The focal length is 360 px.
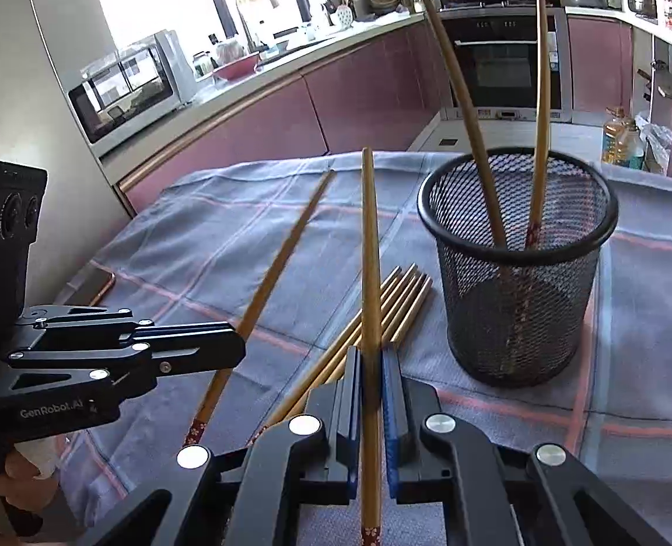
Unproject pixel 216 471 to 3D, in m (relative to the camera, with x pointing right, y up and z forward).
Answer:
(-0.028, -0.044, 0.069)

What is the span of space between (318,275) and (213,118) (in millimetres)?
744

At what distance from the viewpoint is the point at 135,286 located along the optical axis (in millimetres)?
370

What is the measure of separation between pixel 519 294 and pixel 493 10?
7.613 ft

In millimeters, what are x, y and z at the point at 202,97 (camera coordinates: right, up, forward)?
(-399, 507, 909)

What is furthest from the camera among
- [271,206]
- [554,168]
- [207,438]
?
[271,206]

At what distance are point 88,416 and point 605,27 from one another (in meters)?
2.446

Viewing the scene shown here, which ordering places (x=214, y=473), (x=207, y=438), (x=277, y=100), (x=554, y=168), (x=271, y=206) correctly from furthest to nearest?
(x=277, y=100) → (x=271, y=206) → (x=207, y=438) → (x=554, y=168) → (x=214, y=473)

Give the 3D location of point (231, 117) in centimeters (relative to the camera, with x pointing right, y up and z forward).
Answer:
(-28.5, 41.2, 86.9)

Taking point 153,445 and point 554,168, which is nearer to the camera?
point 554,168

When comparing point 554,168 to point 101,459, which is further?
point 101,459

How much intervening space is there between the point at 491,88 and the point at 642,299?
91.54 inches

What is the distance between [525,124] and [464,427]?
2430 mm

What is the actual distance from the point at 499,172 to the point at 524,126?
7.412 feet

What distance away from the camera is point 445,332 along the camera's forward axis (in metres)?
0.212

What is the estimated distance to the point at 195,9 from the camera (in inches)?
51.32

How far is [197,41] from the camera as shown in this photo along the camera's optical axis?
1.315 metres

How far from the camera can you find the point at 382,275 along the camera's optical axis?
0.264 m

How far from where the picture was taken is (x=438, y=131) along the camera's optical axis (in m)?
2.172

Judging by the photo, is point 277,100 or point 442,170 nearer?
point 442,170

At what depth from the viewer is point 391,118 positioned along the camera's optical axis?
1.664 meters

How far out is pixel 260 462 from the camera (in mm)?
68

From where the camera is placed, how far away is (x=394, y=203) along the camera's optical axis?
12.96 inches
